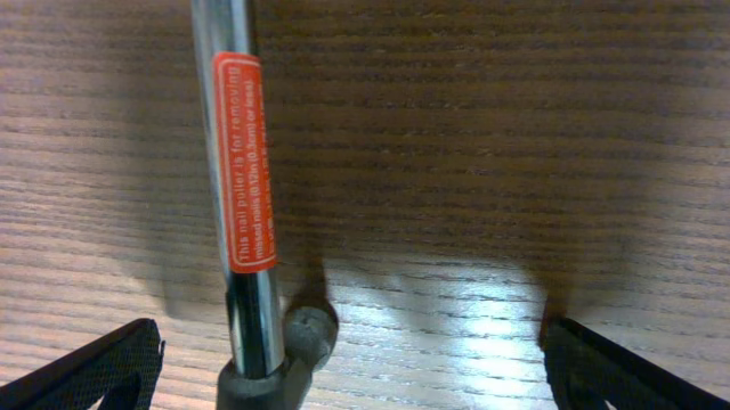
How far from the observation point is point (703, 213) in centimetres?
8.2

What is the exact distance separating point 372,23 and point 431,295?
0.066m

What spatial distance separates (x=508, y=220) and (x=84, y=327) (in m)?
0.129

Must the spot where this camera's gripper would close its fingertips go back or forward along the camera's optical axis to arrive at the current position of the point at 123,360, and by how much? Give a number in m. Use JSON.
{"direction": "back", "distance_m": 0.017}

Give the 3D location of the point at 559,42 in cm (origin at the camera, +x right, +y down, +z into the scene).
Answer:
(3.8, -3.2, 7.3)

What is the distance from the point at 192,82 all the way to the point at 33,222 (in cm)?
6.5

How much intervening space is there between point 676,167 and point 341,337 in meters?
0.090

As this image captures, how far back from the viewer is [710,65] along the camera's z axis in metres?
0.071

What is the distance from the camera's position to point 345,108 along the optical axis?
82 millimetres

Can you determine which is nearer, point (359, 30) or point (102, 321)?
point (359, 30)

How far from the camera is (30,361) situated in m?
0.123

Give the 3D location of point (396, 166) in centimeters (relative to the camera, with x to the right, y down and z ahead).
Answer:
(0.7, -0.9, 8.5)

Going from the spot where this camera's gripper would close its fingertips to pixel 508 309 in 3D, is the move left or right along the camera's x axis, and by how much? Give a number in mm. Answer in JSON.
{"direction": "right", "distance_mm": 37}

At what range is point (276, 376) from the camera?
6.8 cm

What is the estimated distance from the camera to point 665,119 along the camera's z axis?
7.6 centimetres

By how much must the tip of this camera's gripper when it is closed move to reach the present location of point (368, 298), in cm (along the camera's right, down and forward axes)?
(0.1, -0.9, 0.4)

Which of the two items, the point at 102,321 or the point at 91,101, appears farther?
the point at 102,321

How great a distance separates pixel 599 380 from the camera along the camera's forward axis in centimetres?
7.4

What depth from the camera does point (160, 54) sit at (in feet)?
0.269

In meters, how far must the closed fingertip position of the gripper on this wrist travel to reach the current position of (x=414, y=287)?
0.018

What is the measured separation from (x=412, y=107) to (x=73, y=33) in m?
0.078

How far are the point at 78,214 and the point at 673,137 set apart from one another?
0.145 meters

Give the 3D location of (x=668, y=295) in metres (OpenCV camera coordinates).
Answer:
(0.074, 0.022, 0.089)

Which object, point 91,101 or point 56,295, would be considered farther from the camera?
point 56,295

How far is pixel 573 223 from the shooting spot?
85 mm
